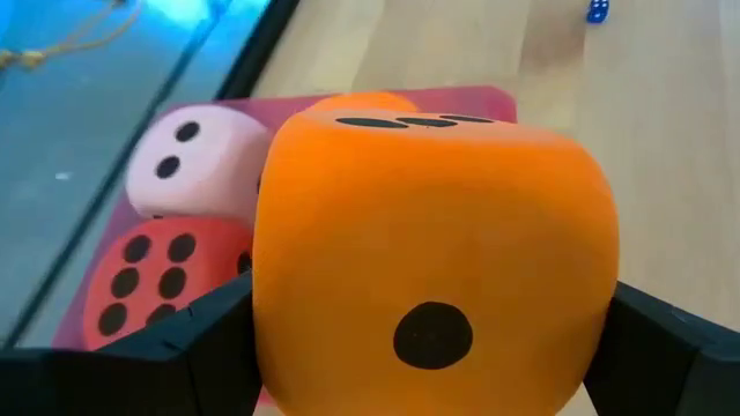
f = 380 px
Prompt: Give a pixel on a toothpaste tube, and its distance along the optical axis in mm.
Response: I don't see the toothpaste tube anywhere in the frame.

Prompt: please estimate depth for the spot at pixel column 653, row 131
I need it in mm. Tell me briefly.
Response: The depth of the spot at pixel column 653, row 131 is 261 mm.

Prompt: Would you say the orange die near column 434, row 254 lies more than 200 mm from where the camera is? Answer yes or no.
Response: No

